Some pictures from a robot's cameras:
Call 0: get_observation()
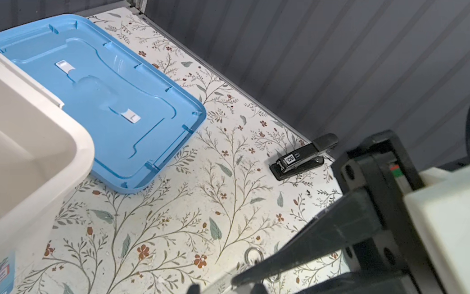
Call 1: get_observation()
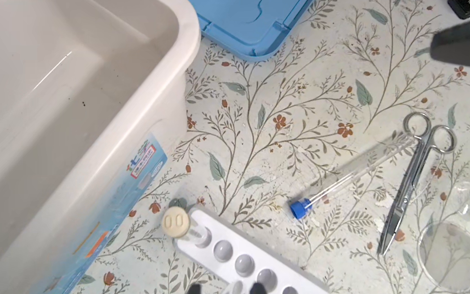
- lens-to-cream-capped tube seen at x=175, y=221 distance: 16.5 cm
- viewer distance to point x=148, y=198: 33.1 cm
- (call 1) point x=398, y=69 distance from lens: 37.6 cm
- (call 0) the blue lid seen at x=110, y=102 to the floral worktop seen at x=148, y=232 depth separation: 9.5 cm
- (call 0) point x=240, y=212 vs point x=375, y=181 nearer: point x=375, y=181
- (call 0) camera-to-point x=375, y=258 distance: 17.4 cm
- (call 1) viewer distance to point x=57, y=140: 34.0 cm
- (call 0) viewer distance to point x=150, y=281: 36.4 cm
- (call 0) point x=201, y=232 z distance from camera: 43.3 cm
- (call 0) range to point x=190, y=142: 52.8 cm
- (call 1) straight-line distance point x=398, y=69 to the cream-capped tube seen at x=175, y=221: 33.8 cm
